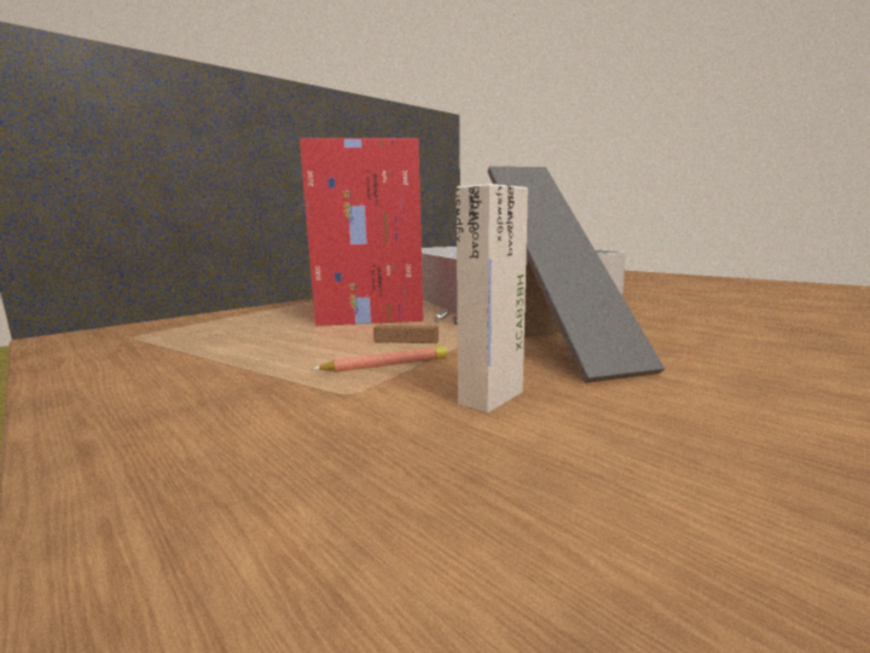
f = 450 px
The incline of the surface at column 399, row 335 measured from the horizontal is 89°.
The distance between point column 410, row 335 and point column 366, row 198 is 162 millimeters.
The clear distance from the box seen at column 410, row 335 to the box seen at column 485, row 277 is 117 millimeters.
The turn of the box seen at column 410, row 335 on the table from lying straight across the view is 7°.
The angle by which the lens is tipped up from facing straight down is 77°.
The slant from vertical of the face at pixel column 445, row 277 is 0°.
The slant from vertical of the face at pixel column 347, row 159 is 0°.
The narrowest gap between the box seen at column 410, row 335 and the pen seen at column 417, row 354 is 41 millimeters.
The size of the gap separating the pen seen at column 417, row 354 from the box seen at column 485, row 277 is 69 millimeters.
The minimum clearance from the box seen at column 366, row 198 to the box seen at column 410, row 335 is 76 millimeters.
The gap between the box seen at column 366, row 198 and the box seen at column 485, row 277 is 216 millimeters.
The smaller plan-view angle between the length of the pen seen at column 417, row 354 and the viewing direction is 70°.
